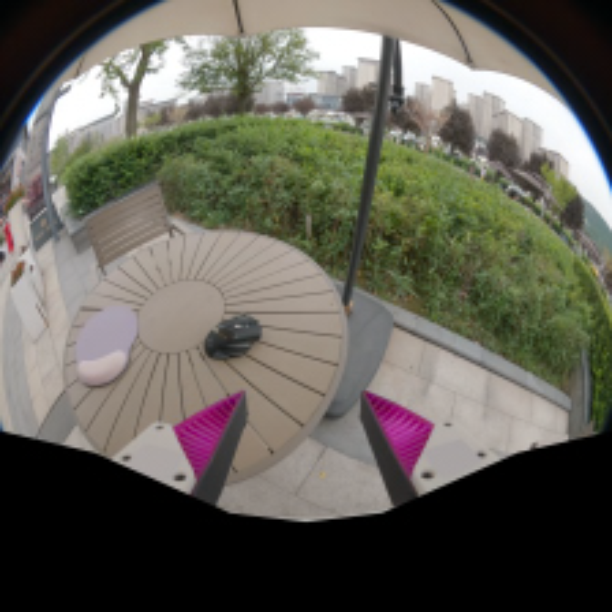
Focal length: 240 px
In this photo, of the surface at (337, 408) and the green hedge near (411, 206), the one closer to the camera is the surface at (337, 408).
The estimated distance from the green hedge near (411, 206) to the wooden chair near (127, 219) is 1701 mm.
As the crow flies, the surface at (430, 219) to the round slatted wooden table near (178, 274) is 1421 mm.
